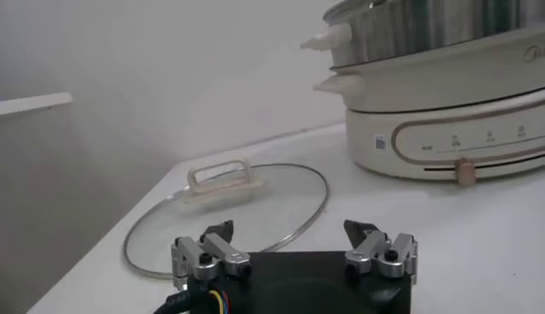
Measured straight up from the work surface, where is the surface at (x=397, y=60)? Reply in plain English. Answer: Its height is 14.8 centimeters.
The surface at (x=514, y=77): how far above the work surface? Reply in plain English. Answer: Its height is 11.0 centimeters.
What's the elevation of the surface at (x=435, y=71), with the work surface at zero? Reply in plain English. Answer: Its height is 13.0 centimeters.
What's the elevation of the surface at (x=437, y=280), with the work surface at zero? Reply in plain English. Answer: Its height is 0.0 centimeters.
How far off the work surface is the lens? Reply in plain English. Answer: It's 17.1 centimeters up.
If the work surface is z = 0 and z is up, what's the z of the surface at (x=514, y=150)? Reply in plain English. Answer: It's 3.8 centimeters up.
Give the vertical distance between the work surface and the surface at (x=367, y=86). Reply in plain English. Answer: It's 12.4 centimeters up.
